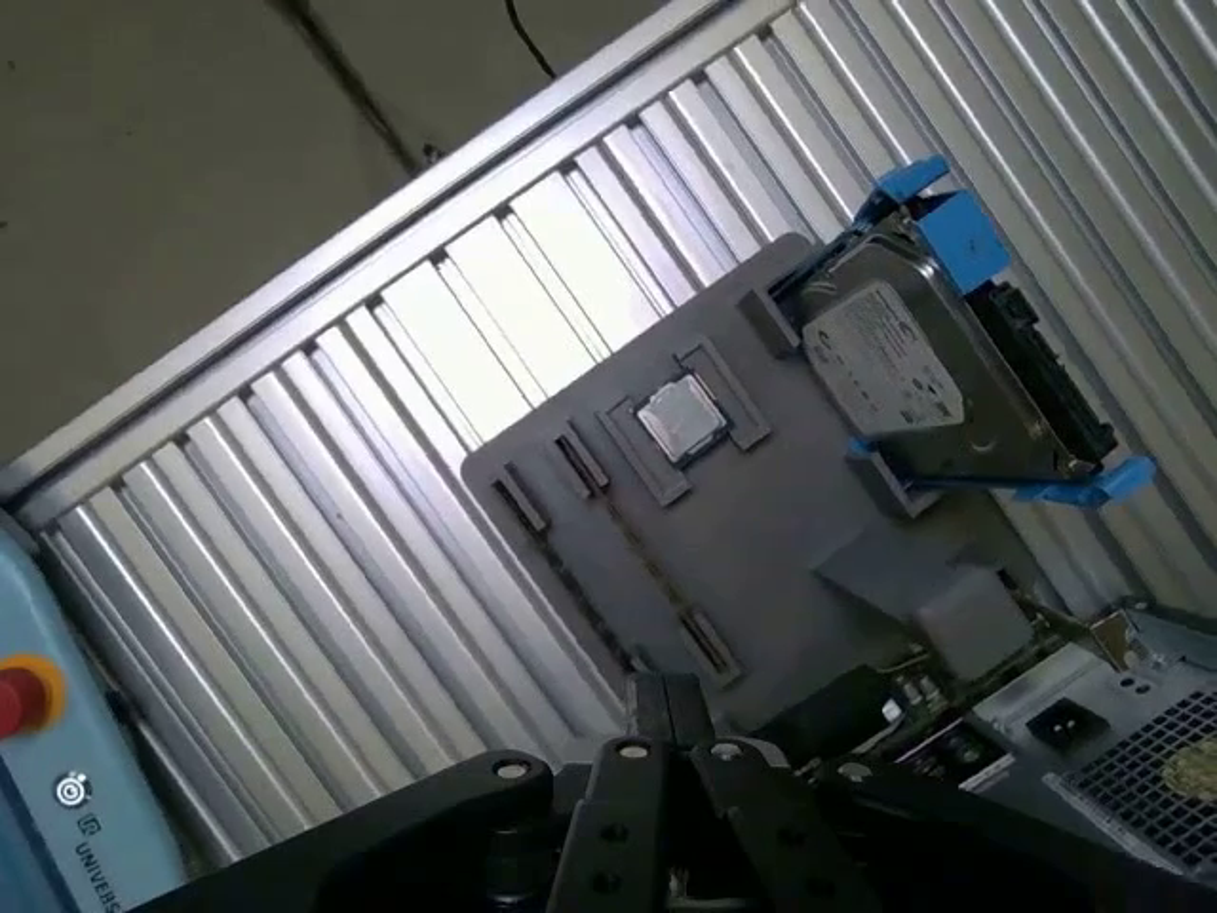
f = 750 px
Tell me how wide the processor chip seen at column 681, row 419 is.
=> 1.3 in.
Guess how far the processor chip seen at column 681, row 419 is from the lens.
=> 14.1 in.
